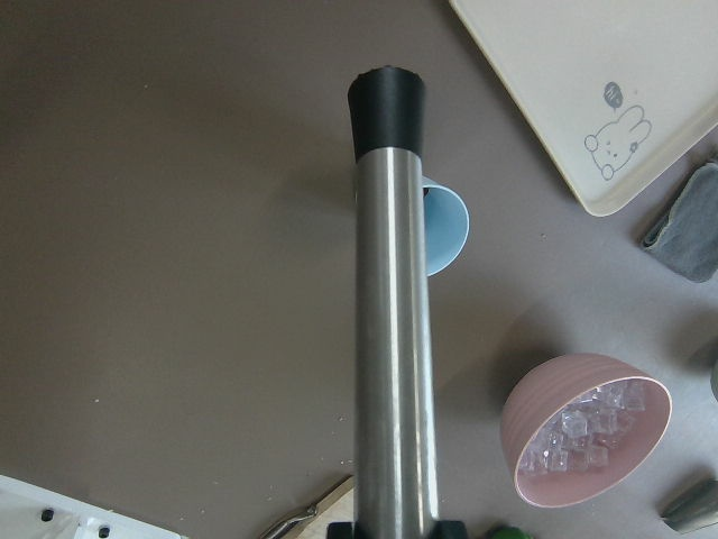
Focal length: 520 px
The pink bowl less wide than 9 cm? Return a boolean. False
How far away from the viewer does the pink bowl sit in centimetres? 54.1
